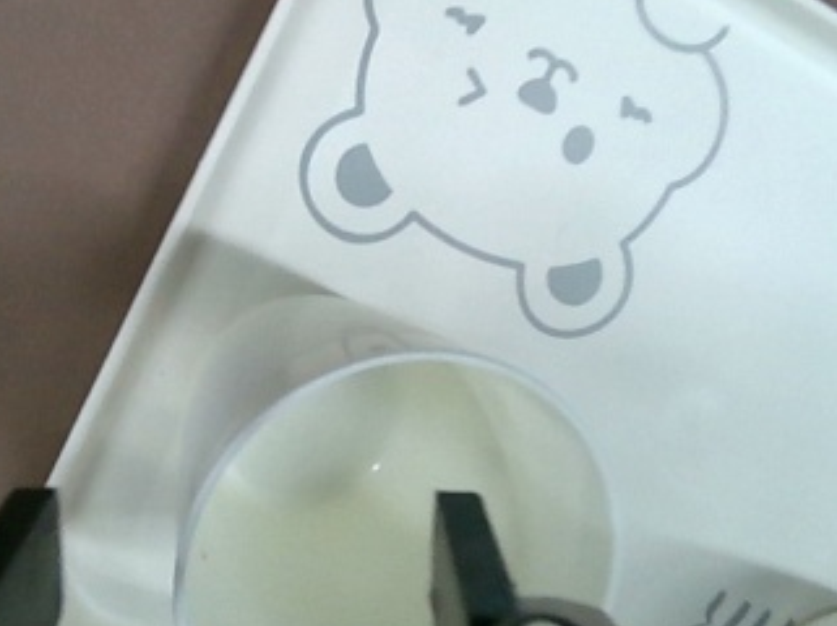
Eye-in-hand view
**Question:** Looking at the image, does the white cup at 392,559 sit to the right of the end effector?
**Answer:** Yes

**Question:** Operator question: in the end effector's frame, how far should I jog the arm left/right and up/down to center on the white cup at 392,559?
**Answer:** Right 2.9 cm / down 2.7 cm

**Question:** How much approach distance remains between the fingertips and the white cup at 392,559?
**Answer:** 6.3 cm

